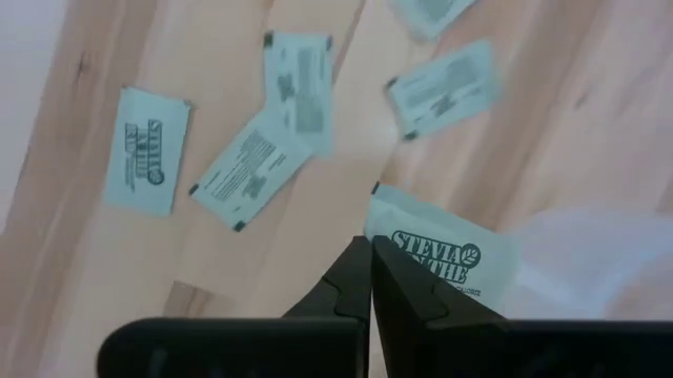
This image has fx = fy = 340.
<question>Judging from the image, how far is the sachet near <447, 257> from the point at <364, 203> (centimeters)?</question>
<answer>I'd say 9 centimeters.</answer>
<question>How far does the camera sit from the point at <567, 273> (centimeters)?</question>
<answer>The point at <567, 273> sits about 22 centimeters away.</answer>
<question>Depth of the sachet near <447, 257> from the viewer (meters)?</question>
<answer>0.11 meters, roughly.</answer>
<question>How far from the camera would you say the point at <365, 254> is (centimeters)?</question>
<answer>9 centimeters, roughly.</answer>
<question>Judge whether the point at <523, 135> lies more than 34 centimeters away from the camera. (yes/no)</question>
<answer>no</answer>
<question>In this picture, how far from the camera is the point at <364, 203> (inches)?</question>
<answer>8 inches, roughly.</answer>
